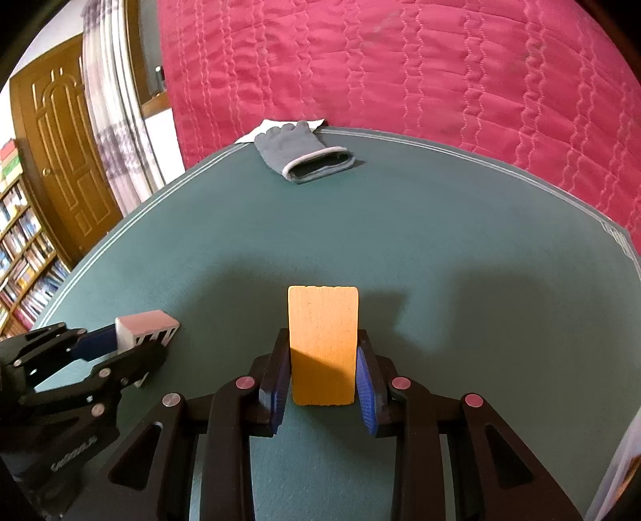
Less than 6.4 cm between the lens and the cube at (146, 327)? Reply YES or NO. NO
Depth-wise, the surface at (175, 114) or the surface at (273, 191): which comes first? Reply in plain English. The nearer one is the surface at (273, 191).
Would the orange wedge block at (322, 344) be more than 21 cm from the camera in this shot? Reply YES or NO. NO
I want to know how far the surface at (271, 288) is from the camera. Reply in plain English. That's 16.6 cm.
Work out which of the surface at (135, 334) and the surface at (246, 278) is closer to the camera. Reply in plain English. It looks like the surface at (135, 334) is nearer.
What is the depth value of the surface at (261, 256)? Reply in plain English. Roughly 18.9 cm.
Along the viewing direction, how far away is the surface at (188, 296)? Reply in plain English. The depth is 16.8 cm.
